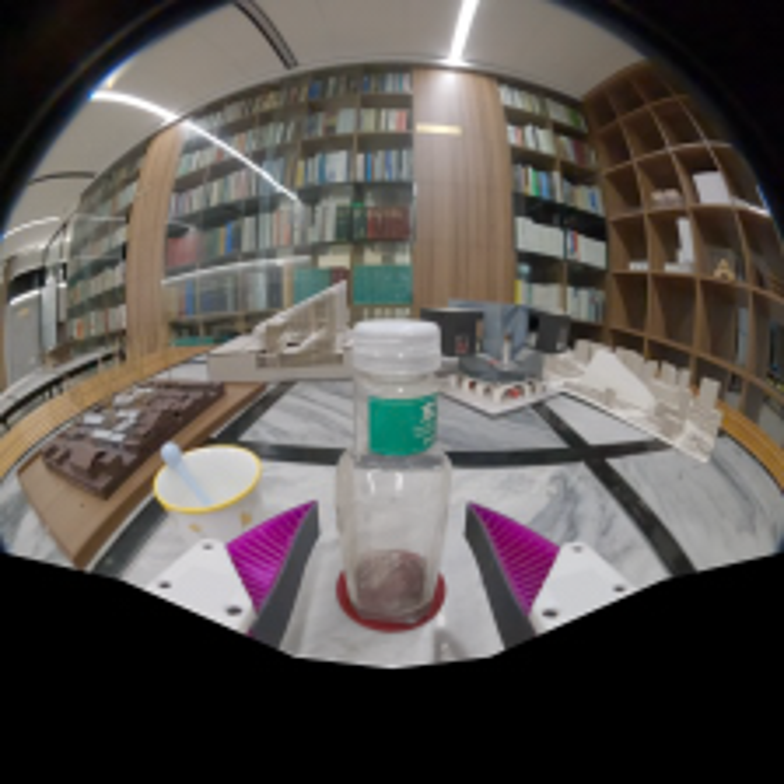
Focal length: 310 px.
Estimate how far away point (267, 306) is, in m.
2.179
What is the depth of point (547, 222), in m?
2.351
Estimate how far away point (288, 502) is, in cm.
32.0
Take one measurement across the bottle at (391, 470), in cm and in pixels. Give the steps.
Physical size ~ 5.7 cm
Endpoints: (337, 470), (449, 470)
Size in pixels = 449 - 337 = 112 px
